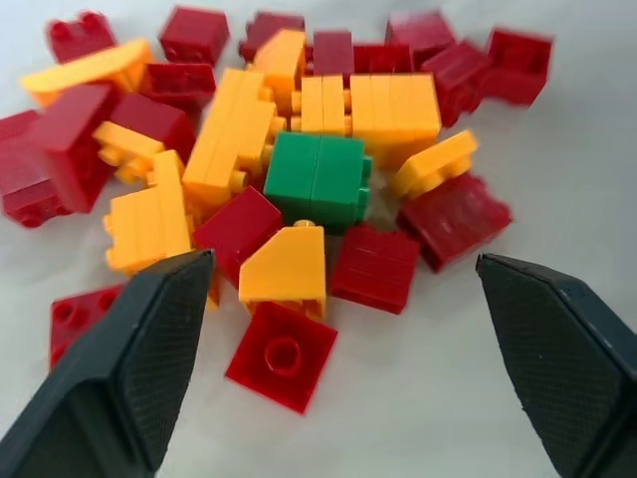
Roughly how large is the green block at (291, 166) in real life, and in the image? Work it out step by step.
Real size ~ 3.4 cm
Endpoints: (285, 221), (295, 134)
Size in pixels = sqrt((295 - 285)**2 + (221 - 134)**2) = 88 px
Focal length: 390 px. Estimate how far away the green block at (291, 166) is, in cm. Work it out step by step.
Depth = focal length * real size / size in pixels = 390 * 3.4 / 88 = 15.1 cm
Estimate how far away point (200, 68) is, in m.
0.18
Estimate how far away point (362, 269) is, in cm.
14.6
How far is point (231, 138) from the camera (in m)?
0.16
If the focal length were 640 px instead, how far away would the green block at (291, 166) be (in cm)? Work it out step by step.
Depth = focal length * real size / size in pixels = 640 * 3.4 / 88 = 24.7 cm
